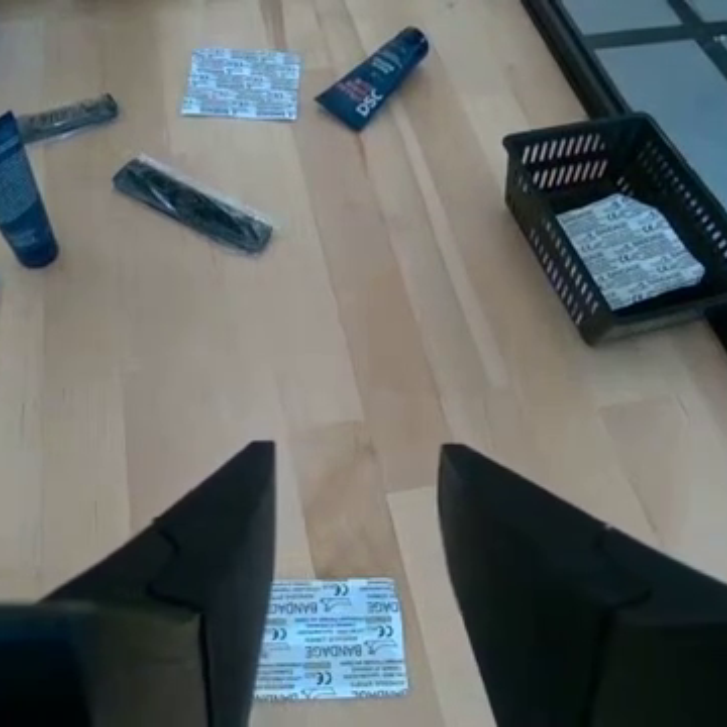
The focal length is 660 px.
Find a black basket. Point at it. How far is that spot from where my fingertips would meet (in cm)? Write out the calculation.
Where the fingertips would meet: pixel (364, 472), depth ~ 10.9 cm
Black basket: pixel (576, 162), depth ~ 46.4 cm
Ahead = object depth - fingertip depth = 46.4 - 10.9 = 35.5 cm
Right of the fingertips ~ 18.5 cm
Down from the fingertips ~ -15.9 cm
Distance = sqrt(ahead**2 + right**2 + down**2) = sqrt(35.5**2 + 18.5**2 + (-15.9)**2) = 43.1 cm
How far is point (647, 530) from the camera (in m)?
0.361
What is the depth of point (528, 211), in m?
0.441
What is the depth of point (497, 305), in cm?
43.4
